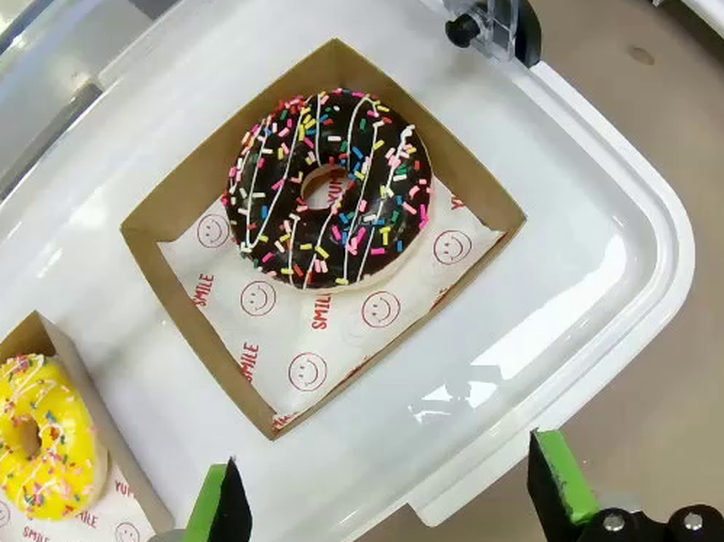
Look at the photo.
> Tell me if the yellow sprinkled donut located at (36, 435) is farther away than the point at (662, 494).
yes
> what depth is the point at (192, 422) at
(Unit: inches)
approx. 9.8 in
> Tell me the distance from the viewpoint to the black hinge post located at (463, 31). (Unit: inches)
approx. 8.4 in
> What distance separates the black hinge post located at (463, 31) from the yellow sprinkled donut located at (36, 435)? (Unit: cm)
approx. 30.2 cm
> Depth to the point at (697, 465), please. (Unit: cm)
approx. 20.8 cm
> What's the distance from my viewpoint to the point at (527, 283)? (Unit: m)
approx. 0.232 m
